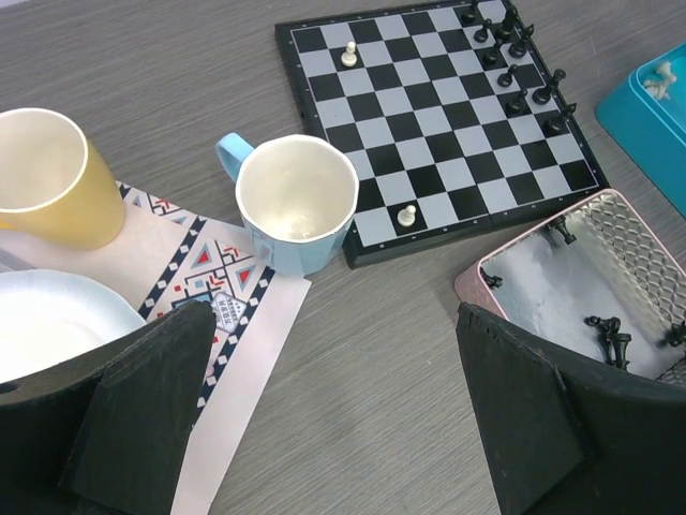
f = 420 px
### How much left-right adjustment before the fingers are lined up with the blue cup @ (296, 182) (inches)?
1.3 inches left to line up with the blue cup @ (296, 182).

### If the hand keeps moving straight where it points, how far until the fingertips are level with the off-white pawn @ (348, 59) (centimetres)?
The off-white pawn @ (348, 59) is 35.6 centimetres ahead.

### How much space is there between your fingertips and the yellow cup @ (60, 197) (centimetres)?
It's 22.7 centimetres.

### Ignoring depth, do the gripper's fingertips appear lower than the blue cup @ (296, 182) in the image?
Yes.

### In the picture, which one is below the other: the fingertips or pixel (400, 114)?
The fingertips appear below pixel (400, 114) in the picture.

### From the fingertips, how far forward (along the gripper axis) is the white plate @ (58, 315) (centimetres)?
9.2 centimetres.

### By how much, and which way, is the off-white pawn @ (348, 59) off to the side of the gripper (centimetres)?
1.1 centimetres right.

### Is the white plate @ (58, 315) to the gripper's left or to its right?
For the white plate @ (58, 315), it's left.

